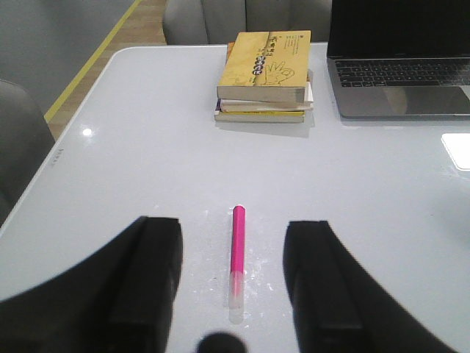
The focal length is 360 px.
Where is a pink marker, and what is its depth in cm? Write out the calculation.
Location: (237, 259)
Edge pixels: (236, 308), (238, 205)
Size in pixels = √((238 - 236)² + (308 - 205)²) = 103 px
Real size ≈ 12.6 cm
Distance from the camera = focal length · real size / size in pixels = 360 · 12.6 / 103 = 44.0 cm
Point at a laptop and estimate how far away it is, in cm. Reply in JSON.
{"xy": [399, 53], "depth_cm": 74.4}
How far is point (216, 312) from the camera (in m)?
0.38
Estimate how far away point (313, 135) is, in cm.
58.7
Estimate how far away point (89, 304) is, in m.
0.07
